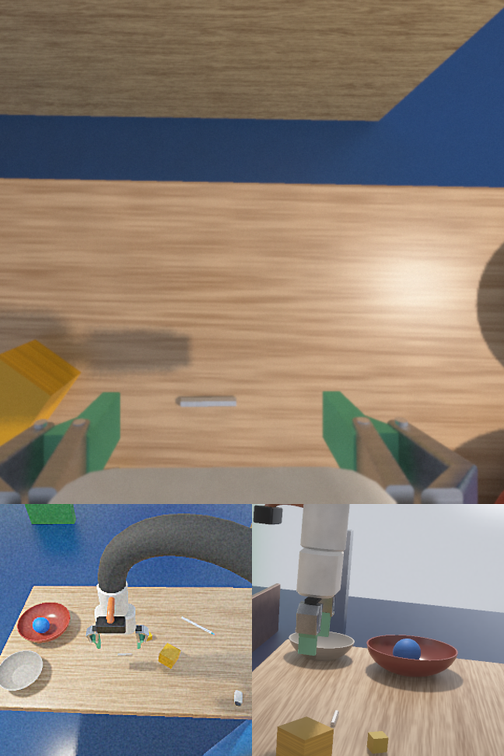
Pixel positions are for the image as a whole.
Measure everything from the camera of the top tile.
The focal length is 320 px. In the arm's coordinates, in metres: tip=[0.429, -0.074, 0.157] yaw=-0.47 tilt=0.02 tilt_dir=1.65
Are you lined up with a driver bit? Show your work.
Driver bit: at (208, 401)
Where the gripper would land: (223, 352)
Gap right in the picture ≈ -0.012 m
Gap up in the picture ≈ -0.038 m
Picture right, in the arm's axes = (cos(yaw), sin(yaw)) = (cos(-0.47), sin(-0.47)) = (0.892, -0.453)
Picture up, in the arm's axes = (-sin(yaw), cos(yaw)) = (0.453, 0.892)
Move = gap right · picture right + gap up · picture up = -0.012 · (0.892, -0.453) + (-0.038) · (0.453, 0.892) = (-0.028, -0.028) m
Goal = tip + move = (0.429, -0.074) + (-0.028, -0.028) = (0.401, -0.102) m
Length of the move = √((-0.028)² + (-0.028)²) = 0.040 m
Lined up (within 0.02 m)? 0.040 ≥ 0.02, so no
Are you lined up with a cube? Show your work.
Cube: at (17, 391)
Where the gripper would land: (223, 352)
Gap right in the picture ≈ -0.143 m
Gap up in the picture ≈ -0.013 m
Picture right, in the arm's axes = (cos(yaw), sin(yaw)) = (cos(-0.47), sin(-0.47)) = (0.892, -0.453)
Picture up, in the arm's axes = (-sin(yaw), cos(yaw)) = (0.453, 0.892)
Move = gap right · picture right + gap up · picture up = -0.143 · (0.892, -0.453) + (-0.013) · (0.453, 0.892) = (-0.133, 0.053) m
Goal = tip + move = (0.429, -0.074) + (-0.133, 0.053) = (0.296, -0.021) m
Length of the move = √((-0.133)² + 0.053²) = 0.143 m
Lined up (within 0.02 m)? 0.143 ≥ 0.02, so no
